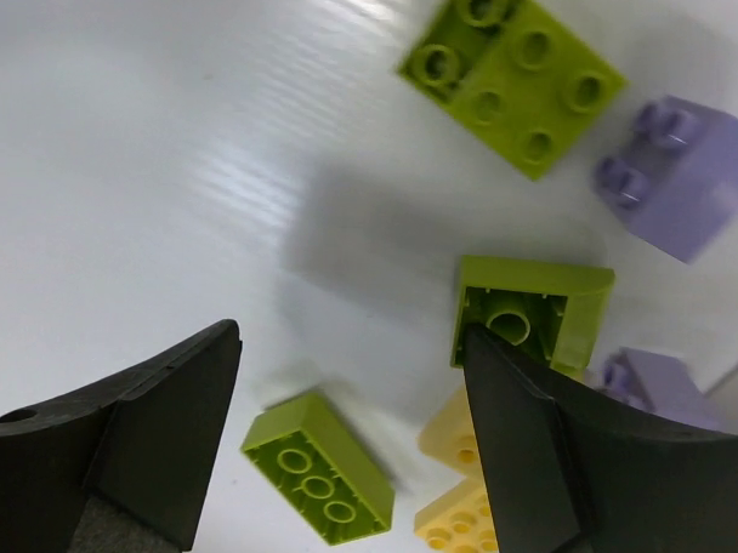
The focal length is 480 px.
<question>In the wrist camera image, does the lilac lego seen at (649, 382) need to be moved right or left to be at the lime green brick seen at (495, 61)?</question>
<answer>left</answer>
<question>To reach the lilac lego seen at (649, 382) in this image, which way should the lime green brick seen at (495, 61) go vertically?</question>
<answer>down</answer>
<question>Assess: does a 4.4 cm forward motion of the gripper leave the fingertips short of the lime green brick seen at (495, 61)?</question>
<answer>no</answer>
